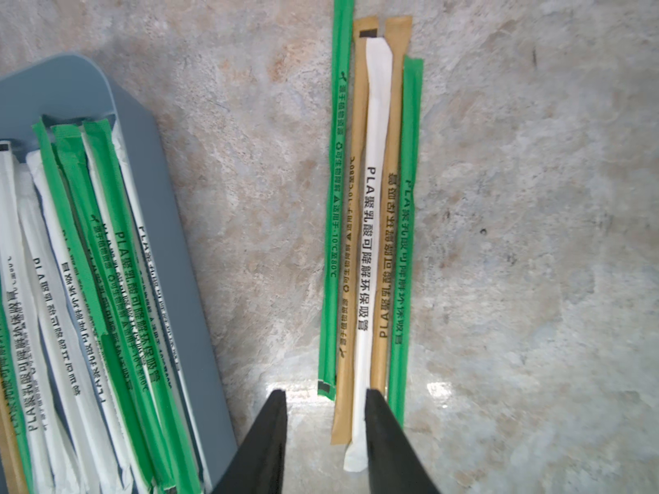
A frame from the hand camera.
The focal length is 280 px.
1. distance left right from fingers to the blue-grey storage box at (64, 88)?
15.6 cm left
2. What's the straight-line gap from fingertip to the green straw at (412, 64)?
17.1 cm
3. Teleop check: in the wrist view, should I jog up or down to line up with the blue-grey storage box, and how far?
9.3 cm up
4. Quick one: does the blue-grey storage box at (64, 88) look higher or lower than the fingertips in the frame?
higher
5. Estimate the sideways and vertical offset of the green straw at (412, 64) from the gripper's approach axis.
4.3 cm right, then 10.5 cm up
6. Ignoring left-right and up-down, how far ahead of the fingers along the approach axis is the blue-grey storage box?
11.4 cm
